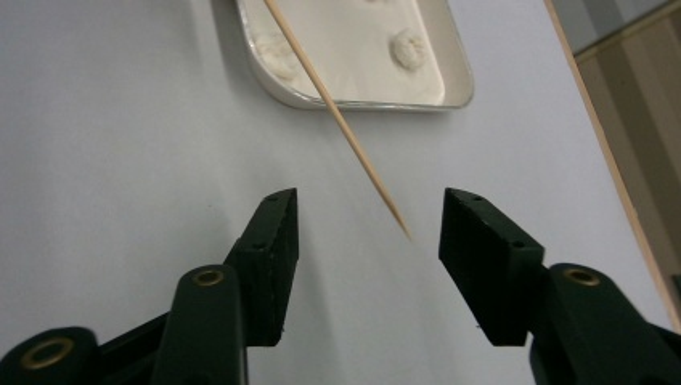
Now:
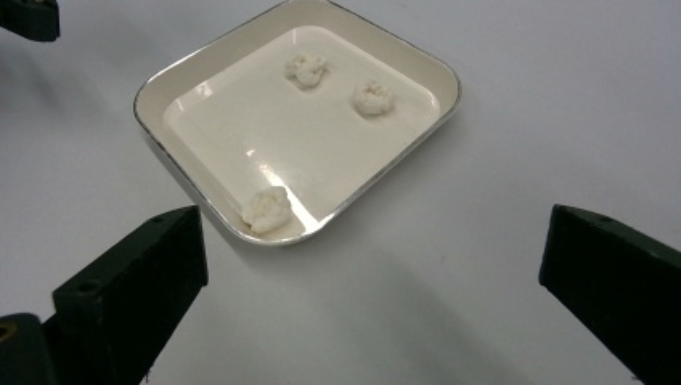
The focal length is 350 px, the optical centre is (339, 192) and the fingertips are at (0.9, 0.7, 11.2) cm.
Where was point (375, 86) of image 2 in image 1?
[418, 43]
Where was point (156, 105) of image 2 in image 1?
out of view
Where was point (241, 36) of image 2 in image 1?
out of view
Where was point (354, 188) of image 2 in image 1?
[355, 100]
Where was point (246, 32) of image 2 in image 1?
out of view
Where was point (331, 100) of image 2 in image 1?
[376, 22]
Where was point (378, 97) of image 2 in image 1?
[415, 52]
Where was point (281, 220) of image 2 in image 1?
[290, 73]
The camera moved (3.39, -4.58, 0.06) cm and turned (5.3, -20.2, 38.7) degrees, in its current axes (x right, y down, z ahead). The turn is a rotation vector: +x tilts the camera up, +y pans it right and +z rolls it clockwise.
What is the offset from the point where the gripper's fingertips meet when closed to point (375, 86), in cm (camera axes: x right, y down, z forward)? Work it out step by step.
Match in image 1: (418, 43)
Lens distortion: small
With the camera's turn undone = (418, 43) rotated by (-5.3, 20.2, -38.7) degrees = (434, 8)
Disparity in y = 8 - 86 = -78 px
Pixels from centre = 8 - 192 = -184 px
Depth = (focal length * move down - pixels from centre * move ahead) / disparity = (350 * (-4.58) - (-184) * 0.06) / (-78) = (-1603 - (-11.04)) / (-78) = -1591.96 / (-78) = 20.4 cm
Right of the camera = (x - centre x) * depth / focal length = (375 - 339) * 20.4 / 350 = 2.1 cm
Down from the camera = (y - centre y) * depth / focal length = (86 - 192) * 20.4 / 350 = -6.2 cm
From the fingertips = (right, down, depth) - fingertips = (2.1, -6.2, 20.4) - (0.9, 0.7, 11.2) = (1.2, -6.9, 9.2) cm
If I closed now, would that point be between the fingertips? no
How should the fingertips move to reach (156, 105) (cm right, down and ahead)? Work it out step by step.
Match in image 1: out of view, so can't triangulate
Depth by eye ≈ 21.3 cm
Right of the camera = (x - centre x) * depth / focal length = (156 - 339) * 21.3 / 350 = -11.1 cm
Down from the camera = (y - centre y) * depth / focal length = (105 - 192) * 21.3 / 350 = -5.3 cm
From the fingertips = (right, down, depth) - fingertips = (-11.1, -5.3, 21.3) - (0.9, 0.7, 11.2) = (-12.0, -6.0, 10.1) cm
If I closed now, would that point be between the fingertips? no
